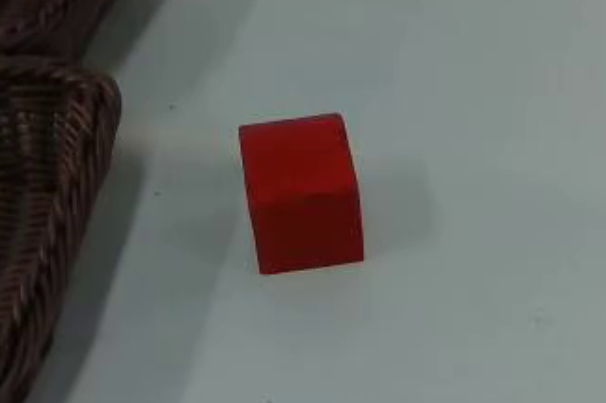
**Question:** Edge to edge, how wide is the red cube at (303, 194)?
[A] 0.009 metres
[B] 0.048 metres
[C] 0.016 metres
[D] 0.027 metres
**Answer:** B

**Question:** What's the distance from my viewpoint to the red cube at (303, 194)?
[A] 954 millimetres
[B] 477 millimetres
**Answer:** B

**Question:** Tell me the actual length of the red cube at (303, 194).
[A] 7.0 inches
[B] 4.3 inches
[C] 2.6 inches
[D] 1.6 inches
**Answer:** C

